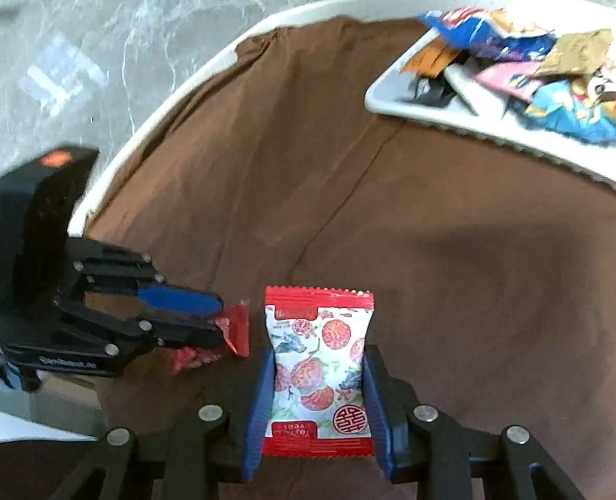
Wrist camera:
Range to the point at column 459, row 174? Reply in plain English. The point at column 459, row 174 sits 20 cm from the camera.
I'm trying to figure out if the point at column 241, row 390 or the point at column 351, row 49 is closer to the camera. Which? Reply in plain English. Measured from the camera, the closer of the point at column 241, row 390 and the point at column 351, row 49 is the point at column 241, row 390.
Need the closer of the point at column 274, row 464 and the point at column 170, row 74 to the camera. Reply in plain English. For the point at column 274, row 464 versus the point at column 170, row 74, closer to the camera is the point at column 274, row 464.
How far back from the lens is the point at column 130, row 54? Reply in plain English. Measured from the camera, the point at column 130, row 54 is 42 cm away.
